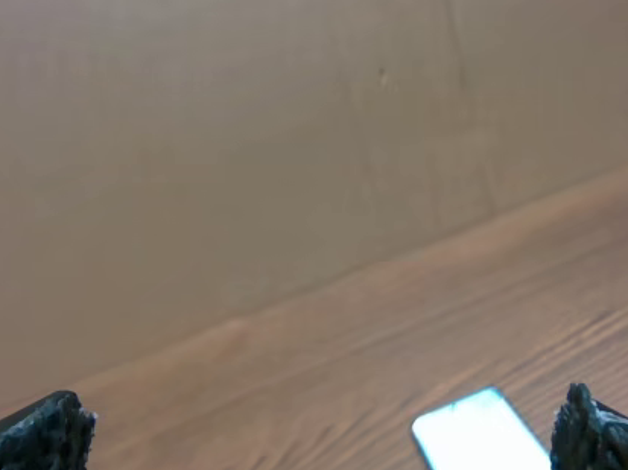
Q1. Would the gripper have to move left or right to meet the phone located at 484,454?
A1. Should be right.

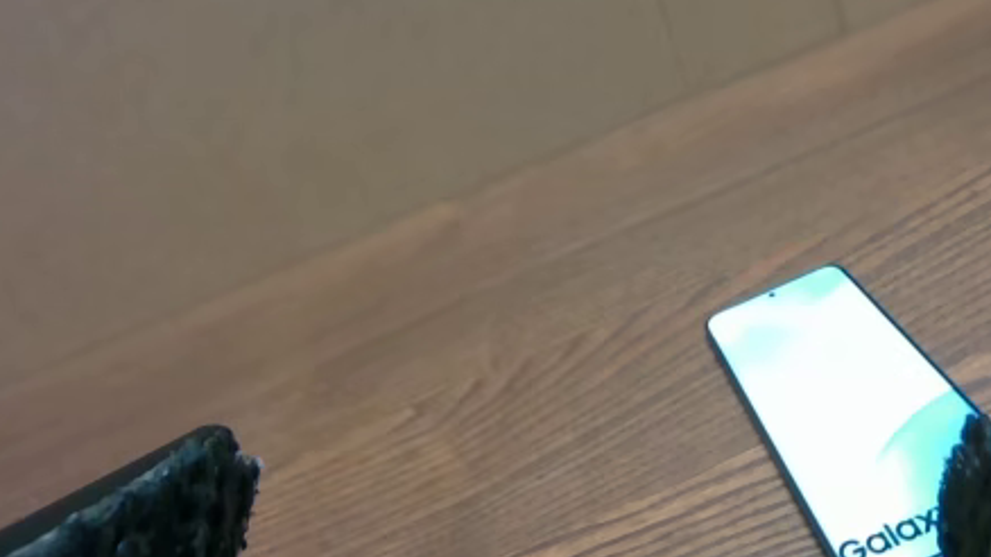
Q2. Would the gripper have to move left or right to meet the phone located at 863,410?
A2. Should be right.

